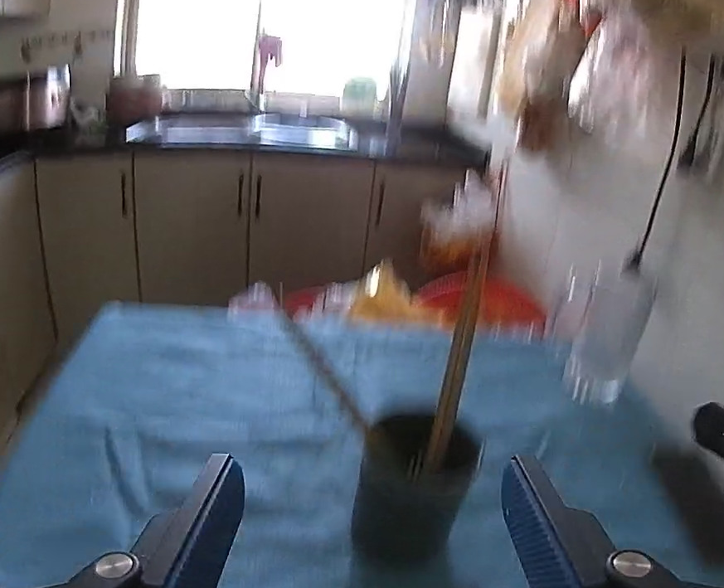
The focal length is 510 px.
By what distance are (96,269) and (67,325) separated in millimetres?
269

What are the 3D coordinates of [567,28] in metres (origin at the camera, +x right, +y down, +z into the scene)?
(0.408, -0.544, 0.872)

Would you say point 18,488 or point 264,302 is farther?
point 264,302

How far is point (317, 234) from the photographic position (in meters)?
1.564

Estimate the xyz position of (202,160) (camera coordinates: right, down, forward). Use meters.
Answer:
(-0.469, -0.399, 1.425)

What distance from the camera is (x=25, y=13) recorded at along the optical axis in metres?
1.405

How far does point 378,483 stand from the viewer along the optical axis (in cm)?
30.8

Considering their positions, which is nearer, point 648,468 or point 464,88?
point 648,468

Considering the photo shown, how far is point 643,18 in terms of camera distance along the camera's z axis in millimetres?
536

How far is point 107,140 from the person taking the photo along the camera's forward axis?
1443 mm

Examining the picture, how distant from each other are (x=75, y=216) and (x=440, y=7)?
147.6 cm

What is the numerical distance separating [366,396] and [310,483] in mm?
142

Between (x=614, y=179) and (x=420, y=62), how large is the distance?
1.190m

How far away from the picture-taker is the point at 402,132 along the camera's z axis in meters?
1.855

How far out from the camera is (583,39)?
0.876 metres

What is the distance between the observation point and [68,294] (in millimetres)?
1564

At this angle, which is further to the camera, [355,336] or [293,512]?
[355,336]

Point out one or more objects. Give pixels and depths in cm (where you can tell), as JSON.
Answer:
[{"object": "dark cup", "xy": [416, 484], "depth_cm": 29.2}, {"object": "blue cloth", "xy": [180, 393], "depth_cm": 48.9}, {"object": "clear glass", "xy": [607, 335]}]
